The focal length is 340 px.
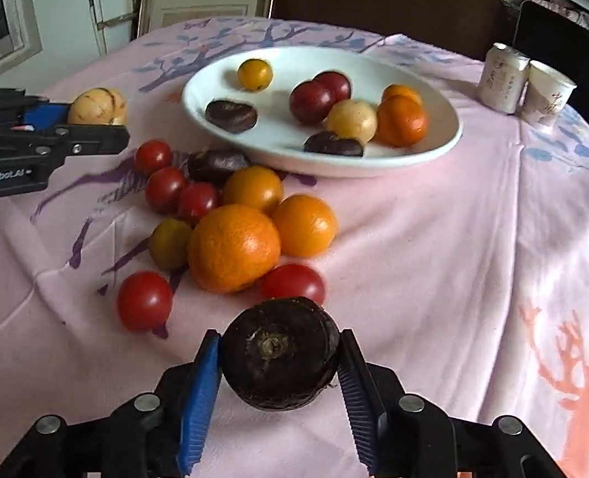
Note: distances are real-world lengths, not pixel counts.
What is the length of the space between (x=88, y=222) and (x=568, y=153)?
519mm

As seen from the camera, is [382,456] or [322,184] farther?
[322,184]

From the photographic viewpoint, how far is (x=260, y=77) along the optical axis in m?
0.32

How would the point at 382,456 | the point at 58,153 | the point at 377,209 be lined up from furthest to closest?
the point at 377,209, the point at 58,153, the point at 382,456

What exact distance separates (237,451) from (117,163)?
24.7cm

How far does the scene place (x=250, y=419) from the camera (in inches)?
5.20

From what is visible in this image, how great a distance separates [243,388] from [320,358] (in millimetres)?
27

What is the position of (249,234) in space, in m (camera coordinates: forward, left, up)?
(0.160, 0.021, 0.002)

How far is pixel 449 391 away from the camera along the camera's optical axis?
14.4cm

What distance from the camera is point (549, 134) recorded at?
1.162 ft

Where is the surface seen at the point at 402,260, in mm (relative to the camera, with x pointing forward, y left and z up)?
(204, -67, -13)

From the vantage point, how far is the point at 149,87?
14.67 inches

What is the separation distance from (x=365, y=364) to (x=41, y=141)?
0.16m

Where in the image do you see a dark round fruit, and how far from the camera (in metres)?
(281,352), 0.106 metres

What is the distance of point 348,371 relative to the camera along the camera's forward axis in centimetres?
9.5

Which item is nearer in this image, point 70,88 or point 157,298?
point 157,298

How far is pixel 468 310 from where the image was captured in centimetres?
17.7

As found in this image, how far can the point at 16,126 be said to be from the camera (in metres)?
0.15
